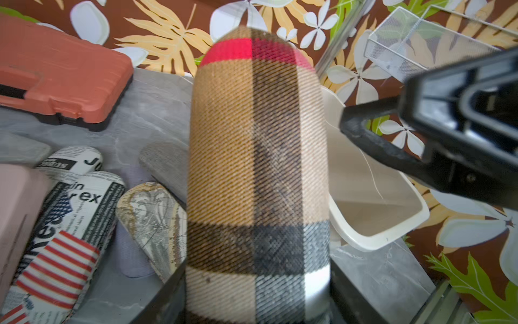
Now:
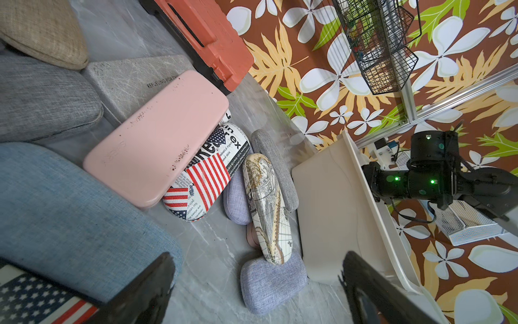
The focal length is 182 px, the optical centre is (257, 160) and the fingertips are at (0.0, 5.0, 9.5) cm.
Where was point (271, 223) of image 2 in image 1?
[167, 266]
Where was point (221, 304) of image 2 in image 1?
out of view
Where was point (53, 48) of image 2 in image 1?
out of view
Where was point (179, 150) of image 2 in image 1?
out of view
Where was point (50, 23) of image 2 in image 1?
out of view
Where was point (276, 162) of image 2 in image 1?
[174, 176]
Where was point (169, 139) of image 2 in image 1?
out of view
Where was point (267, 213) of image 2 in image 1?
[158, 259]
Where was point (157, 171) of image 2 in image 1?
out of view
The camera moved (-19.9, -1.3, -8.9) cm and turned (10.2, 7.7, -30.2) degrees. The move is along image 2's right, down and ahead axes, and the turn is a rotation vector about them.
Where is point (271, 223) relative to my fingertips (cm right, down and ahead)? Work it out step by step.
Same point in image 1: (167, 266)
Lens distortion: small
Corrected for the turn = (167, 266) rotated by (-10.2, -7.7, 30.2) degrees = (61, 244)
Shift in x = 61 − 271 = -210 px
Pixels from centre = 61 − 257 = -196 px
Depth = (focal length × move right − pixels from centre × move ahead) ÷ shift = (182 × (-19.9) − (-196) × (-8.9)) ÷ (-210) = (-3621.8 − 1744.4) ÷ (-210) = -5366.2 ÷ (-210) = 25.6 cm
Right of the camera ≈ 1.9 cm
Down from the camera ≈ 8.3 cm
Offset = (right, down, depth) − fingertips = (1.9, 8.3, 25.6) − (0.0, 5.0, 9.5) = (1.9, 3.3, 16.1) cm
Between the fingers? no
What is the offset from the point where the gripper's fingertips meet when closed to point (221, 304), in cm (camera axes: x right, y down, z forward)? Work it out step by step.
Same point in image 1: out of view, so can't triangulate
Estimated depth ≈ 22.2 cm
Right of the camera ≈ -4.4 cm
Down from the camera ≈ 16.5 cm
Offset = (right, down, depth) − fingertips = (-4.4, 16.5, 22.2) − (0.0, 5.0, 9.5) = (-4.4, 11.5, 12.7) cm
Between the fingers? no
